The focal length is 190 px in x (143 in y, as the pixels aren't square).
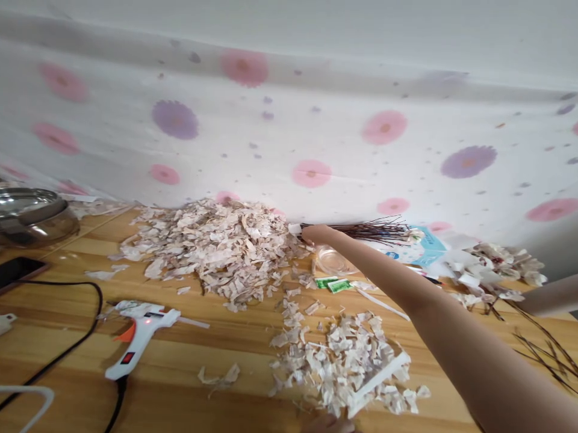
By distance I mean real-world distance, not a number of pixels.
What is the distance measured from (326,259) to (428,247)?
0.846ft

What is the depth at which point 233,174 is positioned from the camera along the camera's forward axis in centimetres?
48.1

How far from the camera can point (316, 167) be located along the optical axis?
435mm

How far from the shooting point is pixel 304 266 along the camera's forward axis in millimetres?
473

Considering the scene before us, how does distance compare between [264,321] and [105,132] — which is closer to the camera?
[264,321]

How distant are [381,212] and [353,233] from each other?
0.11 metres

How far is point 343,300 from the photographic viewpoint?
0.41 metres

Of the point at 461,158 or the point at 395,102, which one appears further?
the point at 461,158

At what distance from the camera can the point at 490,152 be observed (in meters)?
0.36

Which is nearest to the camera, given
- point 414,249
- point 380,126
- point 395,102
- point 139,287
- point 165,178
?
point 395,102

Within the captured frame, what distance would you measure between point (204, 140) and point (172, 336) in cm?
48.7

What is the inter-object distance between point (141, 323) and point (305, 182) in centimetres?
46.6

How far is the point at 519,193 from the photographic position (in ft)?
1.40

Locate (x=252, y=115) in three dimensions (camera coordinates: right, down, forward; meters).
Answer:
(-0.069, -0.257, 0.360)

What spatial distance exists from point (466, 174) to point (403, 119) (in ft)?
0.74

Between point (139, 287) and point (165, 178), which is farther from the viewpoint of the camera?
point (165, 178)

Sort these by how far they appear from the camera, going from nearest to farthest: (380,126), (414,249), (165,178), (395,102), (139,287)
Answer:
(395,102) < (380,126) < (139,287) < (414,249) < (165,178)

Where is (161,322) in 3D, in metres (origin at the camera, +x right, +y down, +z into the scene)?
(-0.208, 0.231, 0.326)

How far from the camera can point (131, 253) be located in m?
0.46

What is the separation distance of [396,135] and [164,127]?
1.549 ft

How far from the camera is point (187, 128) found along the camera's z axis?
0.40 meters

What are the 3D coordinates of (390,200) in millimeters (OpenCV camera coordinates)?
(266, -55, 486)

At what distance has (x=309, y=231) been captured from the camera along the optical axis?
47.6 centimetres
